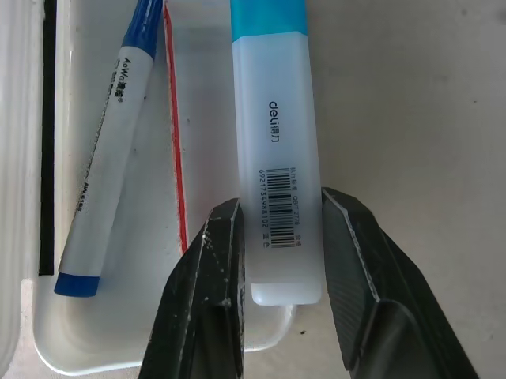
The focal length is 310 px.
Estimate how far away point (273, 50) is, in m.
0.094
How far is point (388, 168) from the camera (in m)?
0.121
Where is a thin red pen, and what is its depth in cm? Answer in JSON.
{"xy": [175, 150], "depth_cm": 12.0}
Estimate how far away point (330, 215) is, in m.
0.086
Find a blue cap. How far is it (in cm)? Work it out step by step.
Pixel: (143, 30)
Opposite edges: (130, 25), (156, 29)
Apparent size = √((156 - 130)² + (29 - 25)²) = 26 px
Actual size ≈ 1.1 cm
Depth = focal length × actual size / apparent size = 310 × 1.1 / 26 = 13.1 cm
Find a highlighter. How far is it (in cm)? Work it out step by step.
Pixel: (275, 150)
Opposite edges: (238, 154), (317, 149)
Apparent size = √((317 - 238)² + (154 - 149)²) = 79 px
Actual size ≈ 2.5 cm
Depth = focal length × actual size / apparent size = 310 × 2.5 / 79 = 9.8 cm
